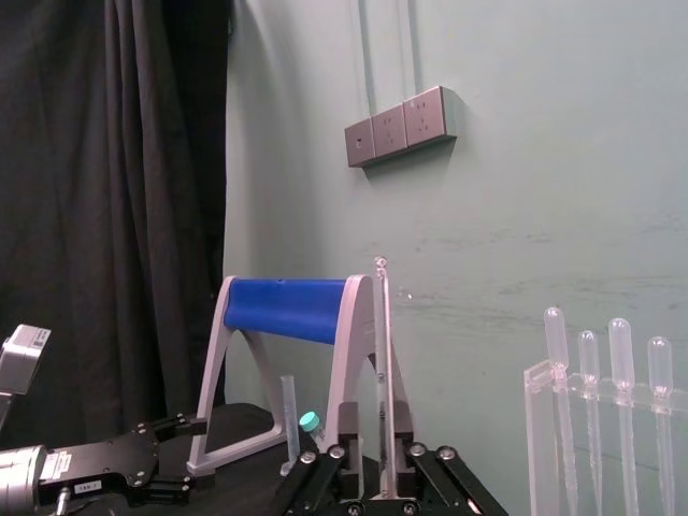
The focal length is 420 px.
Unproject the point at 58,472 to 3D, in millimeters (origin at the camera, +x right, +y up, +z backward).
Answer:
(-262, -188, -379)

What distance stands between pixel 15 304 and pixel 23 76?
1.873 feet

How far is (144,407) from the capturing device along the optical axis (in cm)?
101.1

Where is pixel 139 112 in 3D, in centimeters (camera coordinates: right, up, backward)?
(-50.0, 36.5, -100.4)

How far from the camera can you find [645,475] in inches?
21.82

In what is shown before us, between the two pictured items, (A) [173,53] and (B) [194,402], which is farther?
(A) [173,53]

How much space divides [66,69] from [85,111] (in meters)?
0.113

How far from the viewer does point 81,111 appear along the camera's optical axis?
43.68 inches

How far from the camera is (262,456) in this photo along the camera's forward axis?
25.15 inches

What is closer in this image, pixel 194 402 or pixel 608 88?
pixel 608 88

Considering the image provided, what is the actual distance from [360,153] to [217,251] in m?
0.584

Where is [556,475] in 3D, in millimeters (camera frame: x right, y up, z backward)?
(185, -188, -373)

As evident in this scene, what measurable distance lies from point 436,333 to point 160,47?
89.7 cm

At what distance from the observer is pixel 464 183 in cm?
75.6

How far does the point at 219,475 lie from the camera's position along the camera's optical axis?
592mm

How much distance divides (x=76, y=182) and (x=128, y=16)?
0.432 metres

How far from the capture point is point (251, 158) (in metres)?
1.328

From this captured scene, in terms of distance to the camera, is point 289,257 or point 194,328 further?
point 289,257

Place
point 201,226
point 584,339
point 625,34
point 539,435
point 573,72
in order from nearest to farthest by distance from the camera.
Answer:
point 584,339 → point 539,435 → point 625,34 → point 573,72 → point 201,226

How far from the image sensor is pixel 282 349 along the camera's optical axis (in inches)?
49.29

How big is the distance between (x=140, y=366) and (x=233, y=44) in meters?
1.021

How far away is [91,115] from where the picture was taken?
1115mm

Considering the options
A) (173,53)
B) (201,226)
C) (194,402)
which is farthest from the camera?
(173,53)
